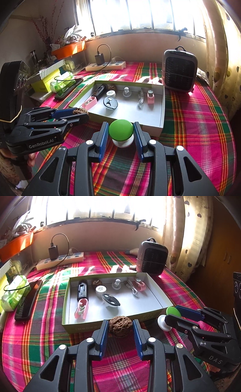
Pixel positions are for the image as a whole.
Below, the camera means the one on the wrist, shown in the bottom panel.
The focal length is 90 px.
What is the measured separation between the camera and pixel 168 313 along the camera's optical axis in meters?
0.129

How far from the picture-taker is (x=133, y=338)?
0.556 feet

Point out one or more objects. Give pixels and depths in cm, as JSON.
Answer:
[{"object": "tablecloth", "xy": [44, 331], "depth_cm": 14.2}, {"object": "walnut", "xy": [120, 326], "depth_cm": 10.4}]

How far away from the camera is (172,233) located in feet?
1.281

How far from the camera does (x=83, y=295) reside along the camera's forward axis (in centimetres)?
20.1

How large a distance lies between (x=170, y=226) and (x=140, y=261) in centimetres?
39.0

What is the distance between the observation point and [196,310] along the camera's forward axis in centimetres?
11.5

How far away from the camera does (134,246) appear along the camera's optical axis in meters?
0.569

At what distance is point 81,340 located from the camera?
150mm

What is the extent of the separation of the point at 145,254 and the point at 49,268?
16.25 inches

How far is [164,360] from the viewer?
0.167ft

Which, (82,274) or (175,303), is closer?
(175,303)

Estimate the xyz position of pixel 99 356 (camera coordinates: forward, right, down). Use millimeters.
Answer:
(64, -17, 47)

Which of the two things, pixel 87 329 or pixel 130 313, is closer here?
pixel 87 329

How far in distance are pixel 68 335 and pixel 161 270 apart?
0.366 metres

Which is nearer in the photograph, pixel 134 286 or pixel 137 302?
pixel 137 302

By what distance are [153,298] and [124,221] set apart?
51.4 cm

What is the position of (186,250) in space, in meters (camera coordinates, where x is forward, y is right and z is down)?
(0.588, 0.592, -0.434)
